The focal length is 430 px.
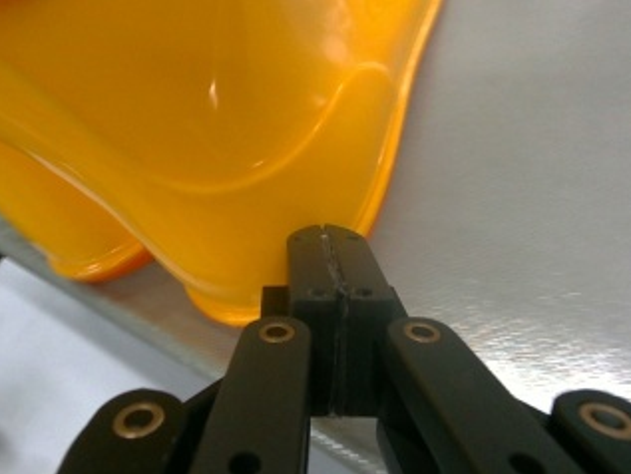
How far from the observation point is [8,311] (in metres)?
0.45

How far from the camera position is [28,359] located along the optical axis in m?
0.41

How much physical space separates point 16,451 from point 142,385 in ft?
0.45

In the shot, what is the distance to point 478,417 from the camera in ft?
0.18

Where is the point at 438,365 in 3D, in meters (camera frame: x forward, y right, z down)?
(0.065, 0.018, 0.019)

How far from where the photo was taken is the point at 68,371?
382 millimetres

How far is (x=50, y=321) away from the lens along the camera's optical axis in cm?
41.9

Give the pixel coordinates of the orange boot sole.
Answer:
(263, 237)

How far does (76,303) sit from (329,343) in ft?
1.37

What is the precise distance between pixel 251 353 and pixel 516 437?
0.120 ft

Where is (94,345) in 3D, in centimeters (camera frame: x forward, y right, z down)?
(38.5, -20.4, 10.0)

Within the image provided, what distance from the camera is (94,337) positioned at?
0.39 meters

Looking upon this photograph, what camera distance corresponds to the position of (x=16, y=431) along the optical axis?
371mm

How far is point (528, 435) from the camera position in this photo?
0.05 m
